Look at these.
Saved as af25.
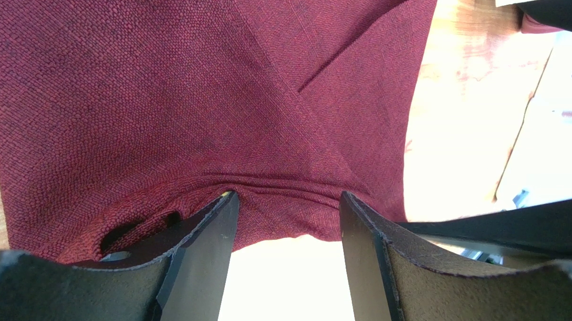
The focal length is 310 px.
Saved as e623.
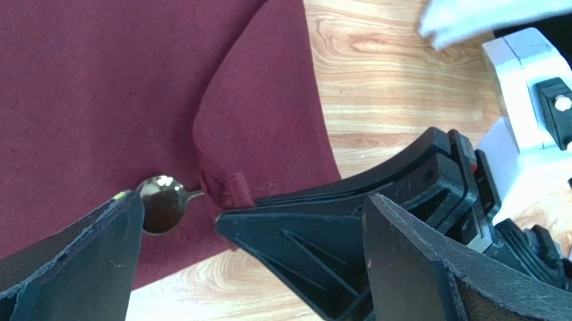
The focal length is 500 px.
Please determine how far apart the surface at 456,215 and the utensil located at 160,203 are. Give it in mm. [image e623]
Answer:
About 213 millimetres, straight-line.
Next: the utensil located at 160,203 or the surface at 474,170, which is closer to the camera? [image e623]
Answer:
Closer: the surface at 474,170
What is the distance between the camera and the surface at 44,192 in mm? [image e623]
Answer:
Roughly 309 millimetres from the viewpoint.
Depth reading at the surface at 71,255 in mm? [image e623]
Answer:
It's about 92 millimetres away.
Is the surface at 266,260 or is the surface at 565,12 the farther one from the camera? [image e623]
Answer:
the surface at 565,12
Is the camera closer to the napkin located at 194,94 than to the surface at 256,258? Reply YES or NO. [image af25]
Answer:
YES
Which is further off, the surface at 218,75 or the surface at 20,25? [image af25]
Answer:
The surface at 218,75 lies farther out.
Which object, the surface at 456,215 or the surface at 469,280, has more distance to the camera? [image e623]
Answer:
The surface at 456,215 sits farther back.
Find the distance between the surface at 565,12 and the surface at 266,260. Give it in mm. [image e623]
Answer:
approx 400 millimetres
